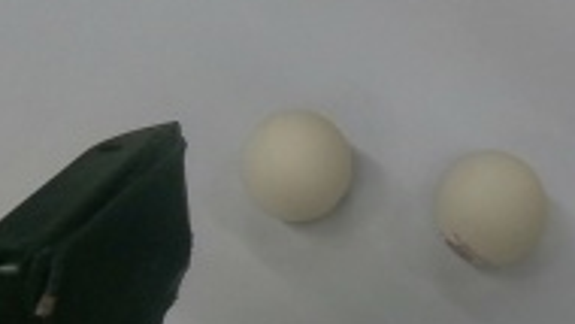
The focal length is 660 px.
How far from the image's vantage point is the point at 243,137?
0.27 m

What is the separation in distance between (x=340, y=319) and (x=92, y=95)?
0.470 ft

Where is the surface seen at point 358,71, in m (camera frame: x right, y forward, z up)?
(0.032, 0.286, 0.040)

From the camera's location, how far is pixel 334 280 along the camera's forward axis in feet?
0.79

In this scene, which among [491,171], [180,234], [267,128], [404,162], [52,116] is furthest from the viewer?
[52,116]

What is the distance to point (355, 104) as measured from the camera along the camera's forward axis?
277 mm

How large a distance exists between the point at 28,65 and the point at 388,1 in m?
0.16

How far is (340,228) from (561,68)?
12.4 cm

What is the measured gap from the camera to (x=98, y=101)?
29.0 centimetres

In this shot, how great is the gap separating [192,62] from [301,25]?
0.05 meters

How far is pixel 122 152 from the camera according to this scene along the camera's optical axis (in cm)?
8.5

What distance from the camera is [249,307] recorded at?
0.24 m

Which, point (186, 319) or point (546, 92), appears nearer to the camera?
point (186, 319)

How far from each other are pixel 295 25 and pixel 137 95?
0.07m

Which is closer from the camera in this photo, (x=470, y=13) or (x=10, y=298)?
(x=10, y=298)

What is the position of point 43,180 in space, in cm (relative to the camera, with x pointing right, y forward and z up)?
(-9.2, 27.3, -0.6)

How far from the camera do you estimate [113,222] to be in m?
0.08

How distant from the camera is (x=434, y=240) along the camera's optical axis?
243mm

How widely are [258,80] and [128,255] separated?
0.21 meters

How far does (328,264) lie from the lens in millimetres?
243

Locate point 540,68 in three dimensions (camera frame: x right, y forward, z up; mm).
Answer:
(112, 277, 42)

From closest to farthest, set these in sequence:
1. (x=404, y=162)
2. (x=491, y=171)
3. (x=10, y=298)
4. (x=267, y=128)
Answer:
(x=10, y=298) < (x=491, y=171) < (x=267, y=128) < (x=404, y=162)
